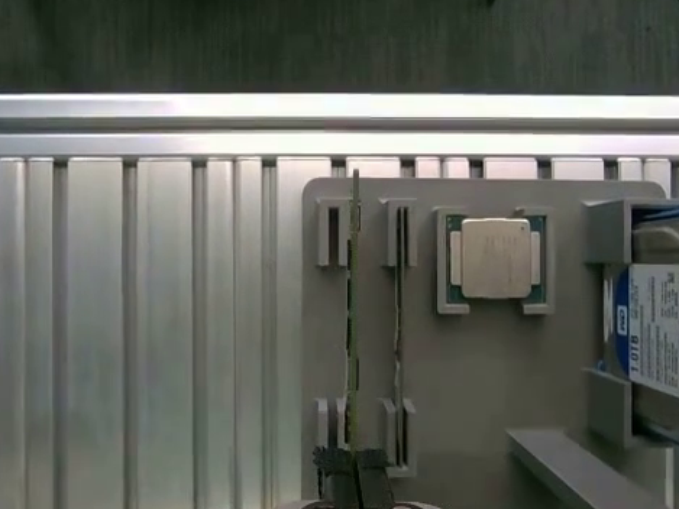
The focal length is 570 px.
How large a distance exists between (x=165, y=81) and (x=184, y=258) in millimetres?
949

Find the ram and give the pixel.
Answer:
(352, 320)

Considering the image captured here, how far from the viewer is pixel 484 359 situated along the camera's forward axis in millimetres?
323

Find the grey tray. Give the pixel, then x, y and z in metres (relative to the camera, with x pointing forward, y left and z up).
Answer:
(497, 394), at (0.323, -0.089, -0.079)

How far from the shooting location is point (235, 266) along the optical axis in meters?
0.324

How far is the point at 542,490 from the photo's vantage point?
324 millimetres

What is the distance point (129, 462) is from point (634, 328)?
0.923 ft

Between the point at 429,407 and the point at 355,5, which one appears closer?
the point at 429,407

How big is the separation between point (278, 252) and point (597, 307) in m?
0.184

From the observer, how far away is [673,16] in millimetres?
1246

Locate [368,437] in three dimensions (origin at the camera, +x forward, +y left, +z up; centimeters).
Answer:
(31.6, -1.6, -10.1)

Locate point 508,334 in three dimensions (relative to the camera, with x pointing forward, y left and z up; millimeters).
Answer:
(324, -95, -45)

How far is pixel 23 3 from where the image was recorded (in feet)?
3.754

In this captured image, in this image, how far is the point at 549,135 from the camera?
33.7cm

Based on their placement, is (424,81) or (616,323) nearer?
(616,323)

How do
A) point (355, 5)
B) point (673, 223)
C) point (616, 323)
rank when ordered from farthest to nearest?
1. point (355, 5)
2. point (616, 323)
3. point (673, 223)

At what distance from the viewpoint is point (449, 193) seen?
32.5 centimetres

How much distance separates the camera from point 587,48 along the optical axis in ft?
4.029

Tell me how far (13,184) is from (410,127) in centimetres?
23.0
